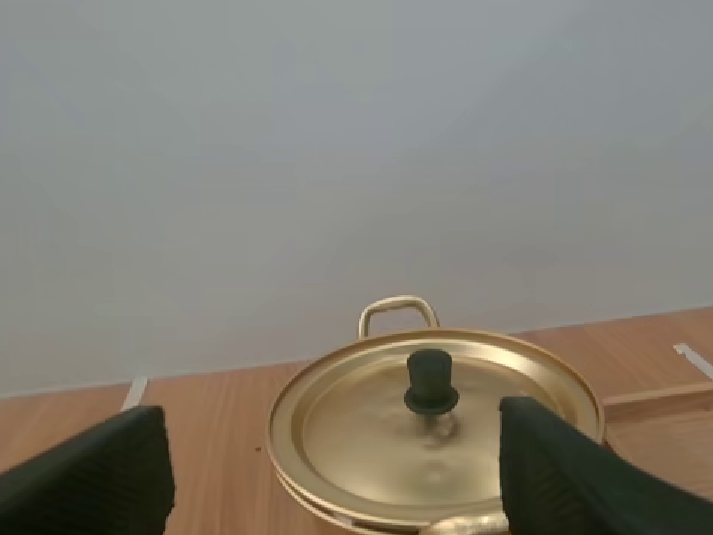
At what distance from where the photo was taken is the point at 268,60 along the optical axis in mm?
423

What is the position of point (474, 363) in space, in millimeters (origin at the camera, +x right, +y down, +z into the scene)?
(70, 57, 340)

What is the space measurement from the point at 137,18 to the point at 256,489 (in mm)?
319

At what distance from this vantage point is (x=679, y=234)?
0.491m

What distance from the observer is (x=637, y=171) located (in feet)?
1.538

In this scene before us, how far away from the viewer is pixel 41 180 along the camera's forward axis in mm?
443

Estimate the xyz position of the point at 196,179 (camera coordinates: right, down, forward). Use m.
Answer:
(-0.118, -0.065, 0.449)

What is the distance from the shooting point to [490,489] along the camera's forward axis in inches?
9.37

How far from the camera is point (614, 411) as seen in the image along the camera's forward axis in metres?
0.362

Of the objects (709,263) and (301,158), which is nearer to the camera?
(301,158)

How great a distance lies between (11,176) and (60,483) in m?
0.421

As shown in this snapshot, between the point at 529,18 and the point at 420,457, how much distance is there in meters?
0.328

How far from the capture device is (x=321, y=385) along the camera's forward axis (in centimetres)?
33.3

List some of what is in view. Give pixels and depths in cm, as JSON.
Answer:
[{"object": "black knob", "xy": [430, 381], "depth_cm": 28.4}]

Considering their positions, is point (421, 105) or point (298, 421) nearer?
point (298, 421)

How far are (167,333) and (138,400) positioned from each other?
0.058 meters

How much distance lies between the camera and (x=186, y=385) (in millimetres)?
488

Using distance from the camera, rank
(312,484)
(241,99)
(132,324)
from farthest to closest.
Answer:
(132,324) > (241,99) > (312,484)
